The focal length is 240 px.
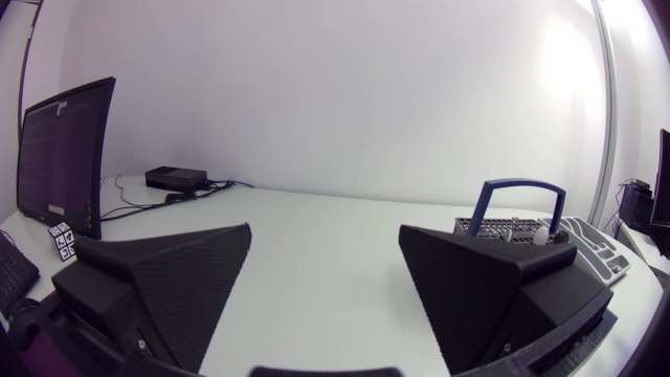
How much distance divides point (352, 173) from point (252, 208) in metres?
0.350

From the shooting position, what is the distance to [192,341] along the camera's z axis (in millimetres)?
51

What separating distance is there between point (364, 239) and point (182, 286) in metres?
0.516

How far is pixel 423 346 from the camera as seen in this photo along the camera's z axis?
23.4 cm

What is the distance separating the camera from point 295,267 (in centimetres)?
41.3

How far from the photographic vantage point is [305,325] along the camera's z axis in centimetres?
27.9

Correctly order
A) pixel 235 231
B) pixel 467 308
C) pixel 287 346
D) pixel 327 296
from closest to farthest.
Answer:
pixel 467 308 → pixel 235 231 → pixel 287 346 → pixel 327 296

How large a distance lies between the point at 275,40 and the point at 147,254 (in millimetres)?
829

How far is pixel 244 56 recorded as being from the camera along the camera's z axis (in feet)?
2.423

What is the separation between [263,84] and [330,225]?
0.519 meters

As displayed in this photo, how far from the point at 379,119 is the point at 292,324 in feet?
2.118

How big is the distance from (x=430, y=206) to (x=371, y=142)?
30.4 cm

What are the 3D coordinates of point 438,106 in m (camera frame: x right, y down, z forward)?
(0.381, -0.218, 0.717)

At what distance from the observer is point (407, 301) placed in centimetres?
33.0

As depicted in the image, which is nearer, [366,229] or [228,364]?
[228,364]

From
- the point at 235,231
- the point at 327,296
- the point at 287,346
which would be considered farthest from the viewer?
the point at 327,296

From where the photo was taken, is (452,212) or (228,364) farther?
(452,212)

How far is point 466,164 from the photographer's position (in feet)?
2.469

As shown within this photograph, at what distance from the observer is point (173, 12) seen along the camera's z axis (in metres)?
0.702

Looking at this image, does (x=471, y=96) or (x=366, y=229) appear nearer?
(x=366, y=229)

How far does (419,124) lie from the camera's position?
2.426ft

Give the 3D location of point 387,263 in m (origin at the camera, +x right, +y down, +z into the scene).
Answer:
(0.126, 0.186, 0.439)

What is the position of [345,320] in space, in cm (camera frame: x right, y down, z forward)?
(3.0, 21.6, 29.1)
